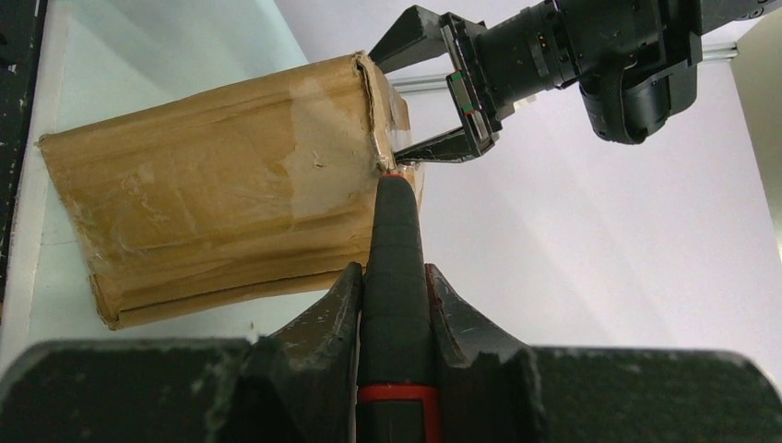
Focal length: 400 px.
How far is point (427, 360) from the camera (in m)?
0.09
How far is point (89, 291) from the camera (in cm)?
26.8
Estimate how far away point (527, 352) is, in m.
0.04
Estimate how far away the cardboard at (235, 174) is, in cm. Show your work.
Physical size ≈ 12.6 cm
Opposite edges: (213, 90), (268, 295)
Size in the image = √((268 - 213)² + (295 - 90)²) = 212 px
Depth = focal length × physical size / size in the image = 400 × 12.6 / 212 = 23.8 cm
